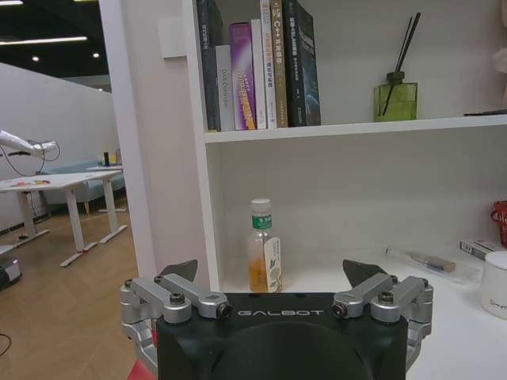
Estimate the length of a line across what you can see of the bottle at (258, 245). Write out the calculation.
Actual span ≈ 6.8 cm
Opposite edges: (246, 246), (279, 245)
Apparent span = √((279 − 246)² + (246 − 245)²) = 33 px
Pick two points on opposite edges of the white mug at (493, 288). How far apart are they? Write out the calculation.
Actual span ≈ 10.5 cm
Opposite edges: (493, 252), (493, 313)
Apparent span = 313 − 252 = 61 px
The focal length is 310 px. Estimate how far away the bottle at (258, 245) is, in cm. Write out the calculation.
Depth = focal length × actual span / apparent span = 310 × 6.8 / 33 = 63.9 cm
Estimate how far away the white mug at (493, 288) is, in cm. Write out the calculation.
Depth = focal length × actual span / apparent span = 310 × 10.5 / 61 = 53.4 cm
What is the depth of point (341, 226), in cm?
85.3
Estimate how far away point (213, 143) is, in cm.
69.2
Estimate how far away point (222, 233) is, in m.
0.730
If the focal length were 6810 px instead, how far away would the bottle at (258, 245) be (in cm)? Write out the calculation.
Depth = focal length × actual span / apparent span = 6810 × 6.8 / 33 = 1403.3 cm
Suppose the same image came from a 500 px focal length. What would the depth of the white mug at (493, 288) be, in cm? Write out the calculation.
Depth = focal length × actual span / apparent span = 500 × 10.5 / 61 = 86.1 cm
